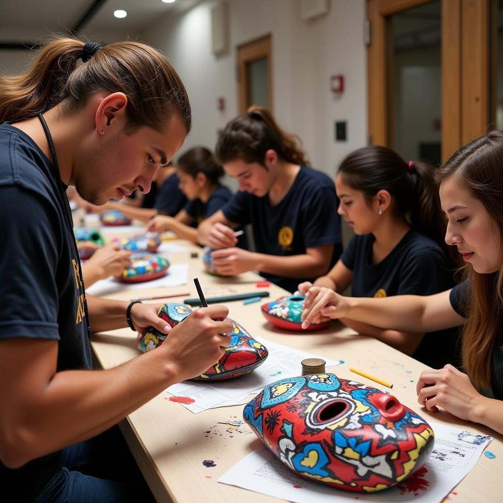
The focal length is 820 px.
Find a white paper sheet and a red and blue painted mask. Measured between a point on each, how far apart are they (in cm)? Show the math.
White paper sheet: pixel (244, 383), depth ≈ 134.7 cm
Red and blue painted mask: pixel (339, 433), depth ≈ 106.6 cm
Gap across the image ≈ 12.7 cm
Depth gap = 134.7 − 106.6 = 28.1 cm
Total distance = √(gap across the image² + depth gap²) = √(12.7² + 28.1²) = 30.8 cm
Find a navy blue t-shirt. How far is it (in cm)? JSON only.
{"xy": [405, 280], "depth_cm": 170.2}
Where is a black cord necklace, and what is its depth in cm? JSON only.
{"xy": [67, 214], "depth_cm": 123.6}
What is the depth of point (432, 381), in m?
1.25
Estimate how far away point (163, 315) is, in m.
1.47
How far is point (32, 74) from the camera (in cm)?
129.3
